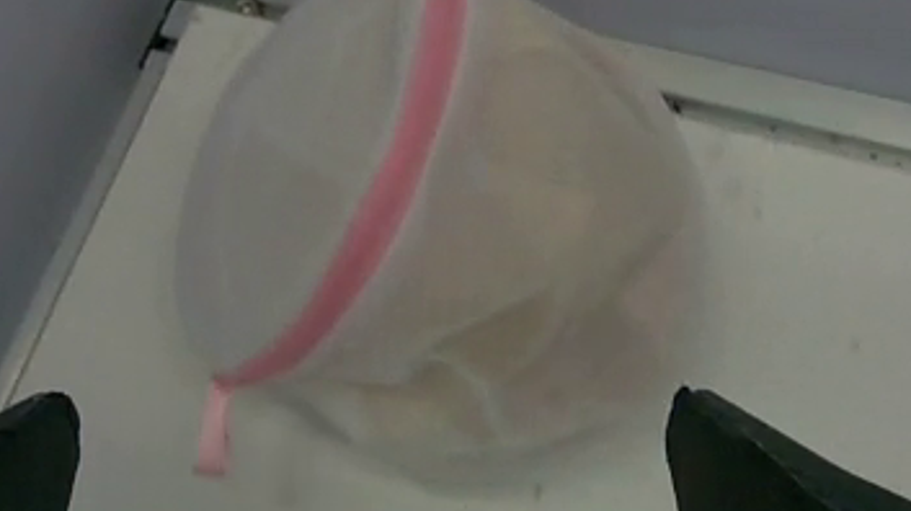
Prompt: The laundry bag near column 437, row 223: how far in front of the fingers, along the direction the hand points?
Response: I'd say 9.6cm.

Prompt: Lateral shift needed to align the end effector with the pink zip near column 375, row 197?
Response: It comes to 0.8cm left.

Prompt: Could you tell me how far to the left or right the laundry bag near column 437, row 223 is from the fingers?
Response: Estimate: 0.7cm right.

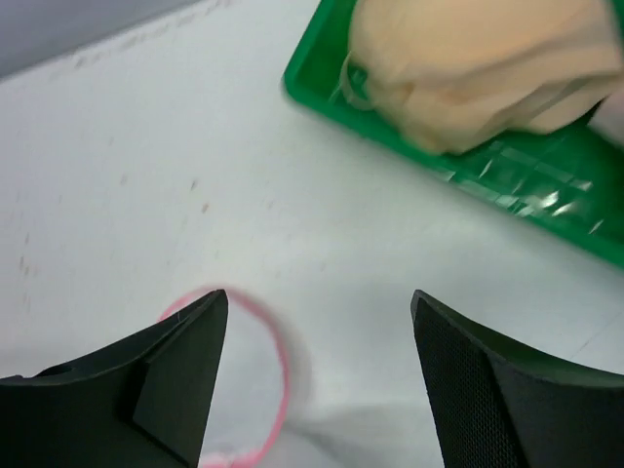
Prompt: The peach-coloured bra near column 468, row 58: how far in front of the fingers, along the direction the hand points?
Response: I'd say 16.2cm.

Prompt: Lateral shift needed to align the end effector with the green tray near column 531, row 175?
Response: It comes to 15.5cm right.

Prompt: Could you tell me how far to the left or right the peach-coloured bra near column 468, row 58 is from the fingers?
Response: Estimate: 9.6cm right.

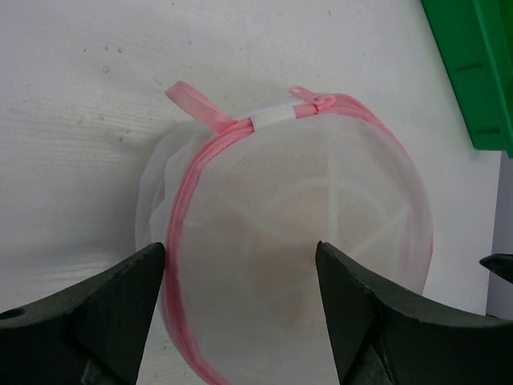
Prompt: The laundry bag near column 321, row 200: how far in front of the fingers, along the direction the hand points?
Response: I'd say 2.0cm.

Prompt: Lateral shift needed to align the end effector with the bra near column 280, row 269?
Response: It comes to 1.7cm right.

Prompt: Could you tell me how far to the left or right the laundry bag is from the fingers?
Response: Estimate: 3.8cm right.

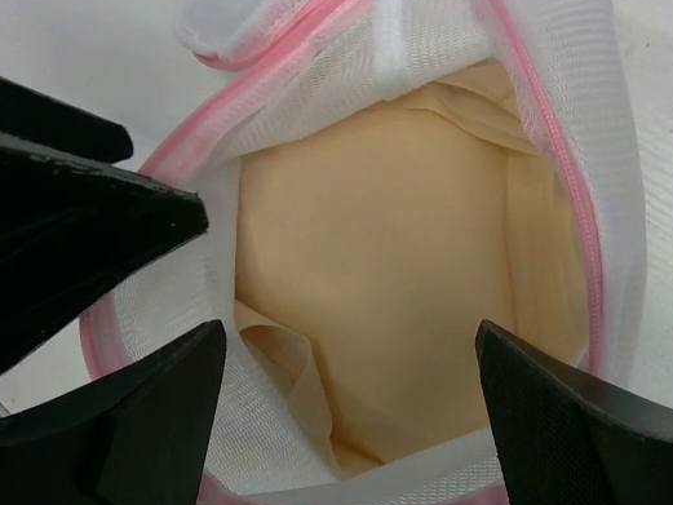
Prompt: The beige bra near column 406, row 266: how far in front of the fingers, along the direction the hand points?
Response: I'd say 2.0cm.

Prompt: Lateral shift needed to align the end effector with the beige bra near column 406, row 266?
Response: It comes to 1.9cm right.

